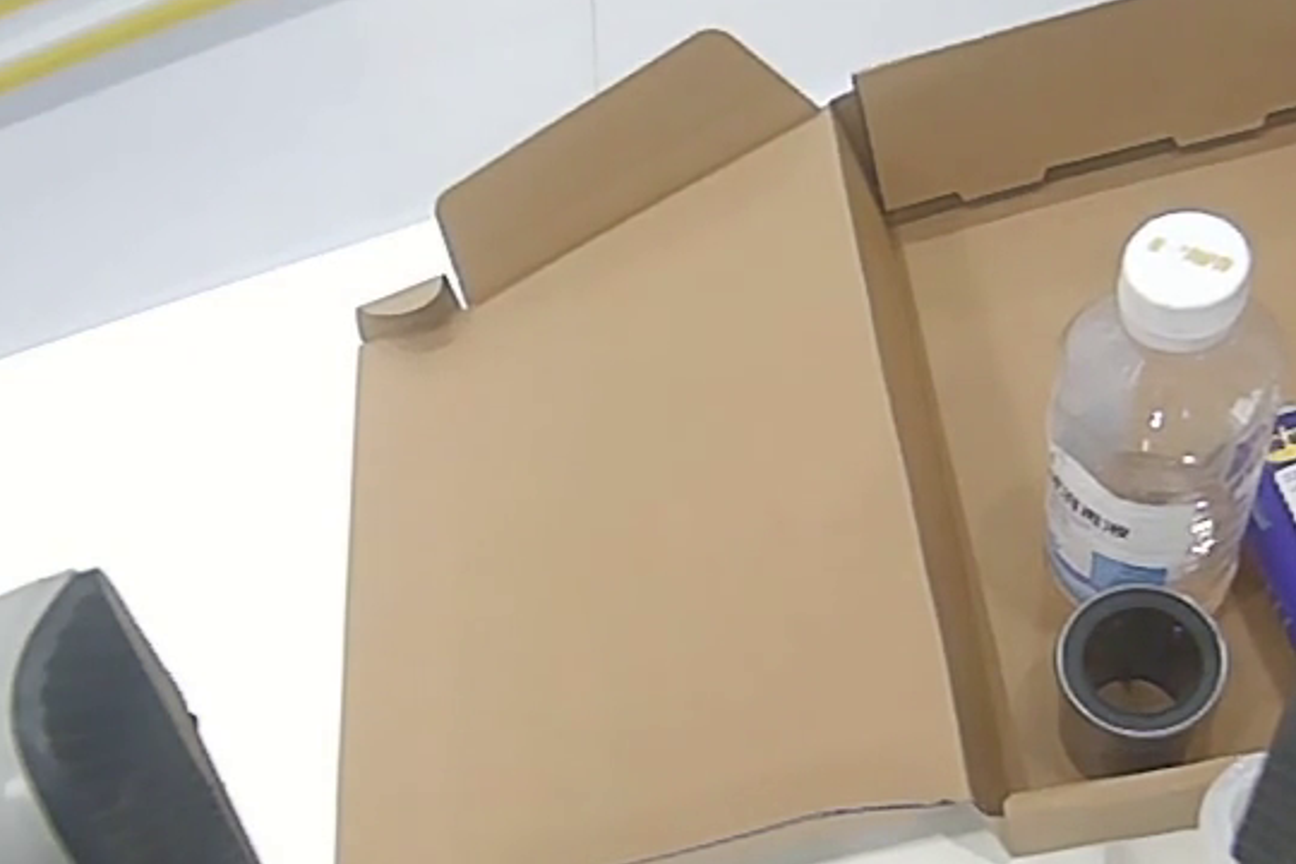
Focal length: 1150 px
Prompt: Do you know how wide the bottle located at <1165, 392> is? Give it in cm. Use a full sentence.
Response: Edge to edge, the bottle located at <1165, 392> spans 5.7 centimetres.

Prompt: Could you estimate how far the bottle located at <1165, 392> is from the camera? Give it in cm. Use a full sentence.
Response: The camera is separated from the bottle located at <1165, 392> by 29.6 centimetres.

